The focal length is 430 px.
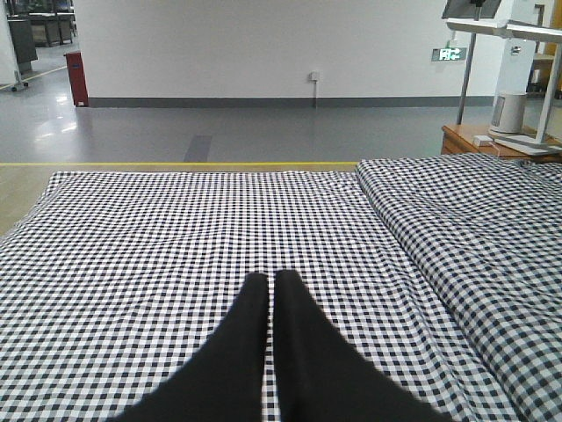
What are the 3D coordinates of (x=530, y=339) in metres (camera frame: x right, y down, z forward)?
(0.388, 0.218, 0.653)

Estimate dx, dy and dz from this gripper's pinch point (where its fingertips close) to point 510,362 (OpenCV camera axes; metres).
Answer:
(0.354, 0.220, 0.527)

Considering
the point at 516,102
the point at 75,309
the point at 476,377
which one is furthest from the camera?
the point at 516,102

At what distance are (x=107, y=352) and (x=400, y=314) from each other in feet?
1.72

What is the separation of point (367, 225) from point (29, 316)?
2.613ft

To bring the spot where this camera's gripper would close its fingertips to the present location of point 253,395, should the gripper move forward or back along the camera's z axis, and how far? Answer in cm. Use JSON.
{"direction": "back", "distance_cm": 5.5}

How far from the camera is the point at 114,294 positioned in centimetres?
87.2

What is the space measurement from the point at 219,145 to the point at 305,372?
11.549 feet

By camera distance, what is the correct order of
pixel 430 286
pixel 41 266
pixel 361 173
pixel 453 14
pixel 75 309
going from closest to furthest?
pixel 75 309
pixel 430 286
pixel 41 266
pixel 361 173
pixel 453 14

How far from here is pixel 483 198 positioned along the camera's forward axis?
45.27 inches

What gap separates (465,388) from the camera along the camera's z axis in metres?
0.67

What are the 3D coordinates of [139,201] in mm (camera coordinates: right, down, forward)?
(-391, 25, 1293)

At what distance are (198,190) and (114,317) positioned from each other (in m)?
0.62

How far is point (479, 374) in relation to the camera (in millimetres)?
683

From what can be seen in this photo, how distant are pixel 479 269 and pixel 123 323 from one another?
67.1 centimetres

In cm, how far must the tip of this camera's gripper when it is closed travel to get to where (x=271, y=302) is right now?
58.0

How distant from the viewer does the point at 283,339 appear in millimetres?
93

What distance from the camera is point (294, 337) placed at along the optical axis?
0.272 feet

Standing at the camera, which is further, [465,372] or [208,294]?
[208,294]

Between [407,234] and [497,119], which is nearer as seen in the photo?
[407,234]

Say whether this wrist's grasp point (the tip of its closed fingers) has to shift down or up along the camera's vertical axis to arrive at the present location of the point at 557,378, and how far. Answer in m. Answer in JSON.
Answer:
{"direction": "down", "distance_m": 0.217}

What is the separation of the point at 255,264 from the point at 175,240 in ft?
0.75

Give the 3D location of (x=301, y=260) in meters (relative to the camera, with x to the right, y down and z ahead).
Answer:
(0.071, 0.155, 0.999)

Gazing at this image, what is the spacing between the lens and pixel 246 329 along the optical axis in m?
0.09

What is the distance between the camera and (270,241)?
108.0 cm

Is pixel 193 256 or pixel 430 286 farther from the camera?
pixel 193 256

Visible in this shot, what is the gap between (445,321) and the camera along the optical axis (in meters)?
0.81
